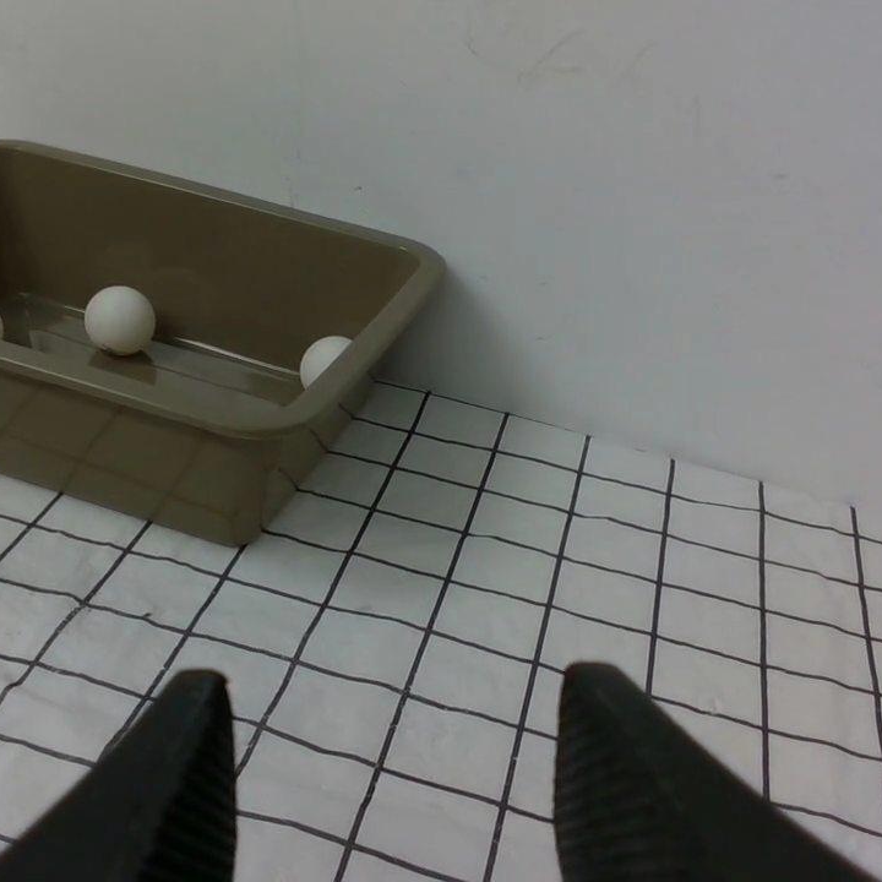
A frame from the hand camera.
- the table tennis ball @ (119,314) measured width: 0.040 m.
